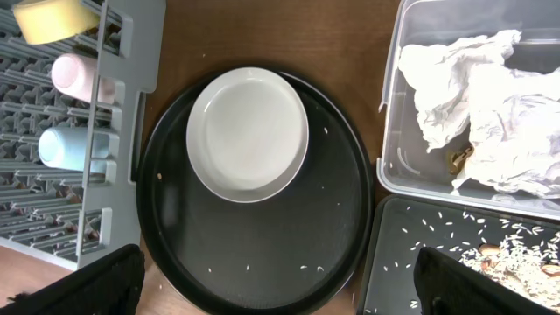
The depth at the round black tray at (261, 257) is 40.3 centimeters.
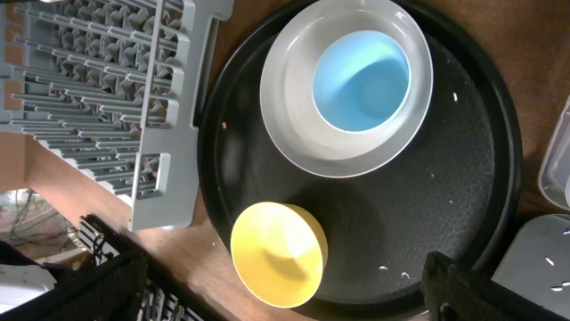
The depth at the round black tray at (432, 203) is 28.1 centimeters.
